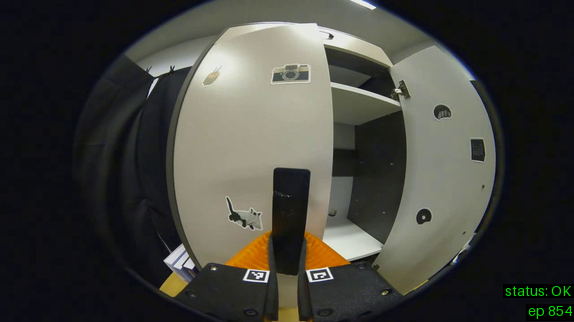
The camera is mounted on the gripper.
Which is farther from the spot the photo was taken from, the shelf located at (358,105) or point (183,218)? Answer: shelf located at (358,105)
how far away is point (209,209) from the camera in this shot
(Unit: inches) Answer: 7.8
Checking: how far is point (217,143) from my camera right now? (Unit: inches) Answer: 7.8
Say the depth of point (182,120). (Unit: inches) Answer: 7.9
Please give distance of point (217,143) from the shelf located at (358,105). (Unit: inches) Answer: 13.3
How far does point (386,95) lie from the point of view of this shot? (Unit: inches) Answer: 11.7
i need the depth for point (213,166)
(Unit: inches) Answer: 7.8
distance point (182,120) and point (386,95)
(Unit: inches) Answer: 20.0
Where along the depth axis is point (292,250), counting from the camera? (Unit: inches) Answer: 5.1
